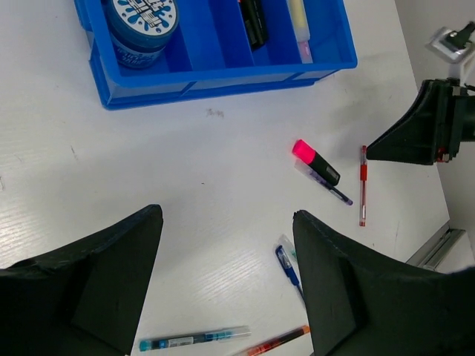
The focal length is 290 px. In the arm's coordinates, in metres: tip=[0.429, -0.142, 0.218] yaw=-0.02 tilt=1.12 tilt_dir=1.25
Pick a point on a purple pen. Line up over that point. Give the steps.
Purple pen: pixel (314, 174)
Spot straight below the gripper: (134, 218)
Error right in the image ≈ 0.277 m
Error up in the image ≈ 0.076 m
Image right, in the arm's axes = (cos(yaw), sin(yaw)) = (cos(-0.02), sin(-0.02)) = (1.000, -0.020)
Image up, in the arm's axes = (-sin(yaw), cos(yaw)) = (0.020, 1.000)
Move = error right * image right + error up * image up = 0.277 * (1.000, -0.020) + 0.076 * (0.020, 1.000) = (0.279, 0.070) m
New position = tip + move = (0.429, -0.142) + (0.279, 0.070) = (0.708, -0.072) m
Distance to move = sqrt(0.279^2 + 0.070^2) = 0.288 m
Lined up to begin with (within 0.02 m)? 0.288 >= 0.02, so no
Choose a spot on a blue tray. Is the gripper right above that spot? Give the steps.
Blue tray: pixel (208, 61)
Spot straight below the gripper: (134, 218)
Error right in the image ≈ 0.078 m
Error up in the image ≈ 0.206 m
Image right, in the arm's axes = (cos(yaw), sin(yaw)) = (cos(-0.02), sin(-0.02)) = (1.000, -0.020)
Image up, in the arm's axes = (-sin(yaw), cos(yaw)) = (0.020, 1.000)
Move = error right * image right + error up * image up = 0.078 * (1.000, -0.020) + 0.206 * (0.020, 1.000) = (0.082, 0.204) m
New position = tip + move = (0.429, -0.142) + (0.082, 0.204) = (0.511, 0.062) m
Distance to move = sqrt(0.082^2 + 0.204^2) = 0.220 m
Lined up (within 0.02 m)? 0.220 >= 0.02, so no
